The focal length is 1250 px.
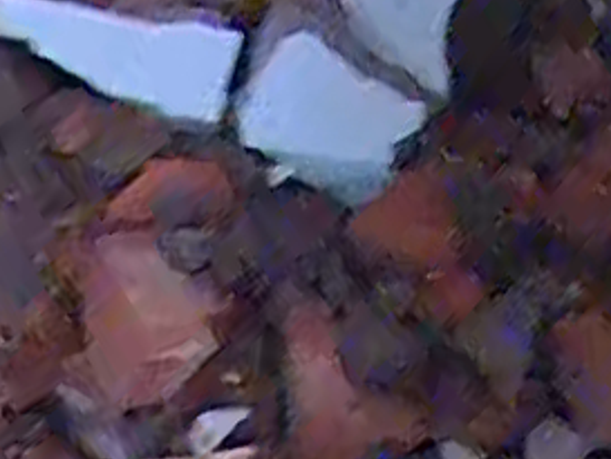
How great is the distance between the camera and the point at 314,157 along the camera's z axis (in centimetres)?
73.2

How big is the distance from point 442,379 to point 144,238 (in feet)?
0.598

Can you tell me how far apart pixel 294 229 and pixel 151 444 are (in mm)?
144

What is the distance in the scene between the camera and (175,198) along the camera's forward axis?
707 millimetres

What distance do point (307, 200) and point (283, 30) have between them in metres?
0.104

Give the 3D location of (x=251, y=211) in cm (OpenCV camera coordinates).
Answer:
(-3.0, -1.0, 71.6)

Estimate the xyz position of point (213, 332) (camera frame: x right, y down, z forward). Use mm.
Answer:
(-50, 56, 691)

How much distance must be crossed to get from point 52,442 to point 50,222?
0.119 meters

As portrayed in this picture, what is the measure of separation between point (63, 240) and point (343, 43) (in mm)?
197

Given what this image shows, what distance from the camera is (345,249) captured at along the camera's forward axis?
72.3 cm

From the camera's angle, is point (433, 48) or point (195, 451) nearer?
point (195, 451)

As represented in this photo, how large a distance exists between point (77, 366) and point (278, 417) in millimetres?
113

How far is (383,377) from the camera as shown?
70.6 cm

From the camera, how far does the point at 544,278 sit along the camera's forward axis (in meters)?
0.705

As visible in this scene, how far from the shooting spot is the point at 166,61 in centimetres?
73.4

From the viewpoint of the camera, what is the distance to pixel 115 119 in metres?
0.716

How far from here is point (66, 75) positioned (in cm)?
72.3

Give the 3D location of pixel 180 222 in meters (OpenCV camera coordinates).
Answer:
(-0.068, -0.003, 0.704)

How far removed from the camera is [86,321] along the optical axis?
2.239 feet
